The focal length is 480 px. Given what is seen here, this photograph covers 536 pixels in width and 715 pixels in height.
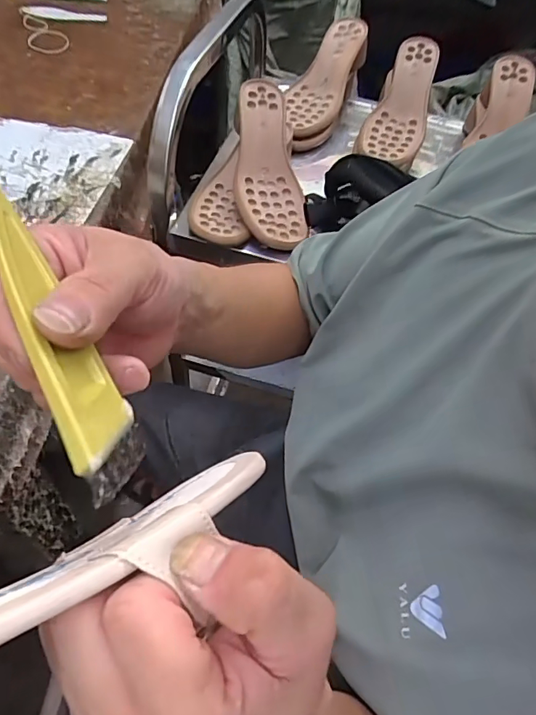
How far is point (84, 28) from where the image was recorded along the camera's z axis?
96.3cm

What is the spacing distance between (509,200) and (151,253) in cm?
20.6

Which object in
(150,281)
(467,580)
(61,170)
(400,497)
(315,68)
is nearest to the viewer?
(150,281)

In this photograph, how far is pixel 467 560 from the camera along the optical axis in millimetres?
240

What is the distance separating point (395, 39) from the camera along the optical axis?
1.42 meters

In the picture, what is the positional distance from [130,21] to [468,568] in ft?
3.91

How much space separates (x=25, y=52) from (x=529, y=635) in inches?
44.68

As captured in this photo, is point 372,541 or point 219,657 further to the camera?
point 372,541

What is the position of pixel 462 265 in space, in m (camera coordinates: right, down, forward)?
(0.115, -0.054, 0.282)

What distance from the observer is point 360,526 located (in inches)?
12.65

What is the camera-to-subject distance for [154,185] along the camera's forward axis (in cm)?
61.9

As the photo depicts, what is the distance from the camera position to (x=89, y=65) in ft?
2.88

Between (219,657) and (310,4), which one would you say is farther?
(310,4)

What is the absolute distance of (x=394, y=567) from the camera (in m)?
0.28

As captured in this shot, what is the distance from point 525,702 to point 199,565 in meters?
0.17

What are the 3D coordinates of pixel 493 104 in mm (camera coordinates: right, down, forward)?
(353, -395, 750)

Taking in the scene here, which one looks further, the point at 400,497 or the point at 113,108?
the point at 113,108

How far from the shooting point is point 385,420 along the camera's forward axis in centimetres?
31.0

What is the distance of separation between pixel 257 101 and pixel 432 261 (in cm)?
45.6

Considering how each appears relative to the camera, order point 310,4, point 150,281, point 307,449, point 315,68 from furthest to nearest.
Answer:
1. point 310,4
2. point 315,68
3. point 307,449
4. point 150,281

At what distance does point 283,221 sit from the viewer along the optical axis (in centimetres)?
61.4

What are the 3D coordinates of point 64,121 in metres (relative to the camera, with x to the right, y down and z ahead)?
(-0.340, -0.394, 0.802)

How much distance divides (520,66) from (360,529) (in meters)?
0.80
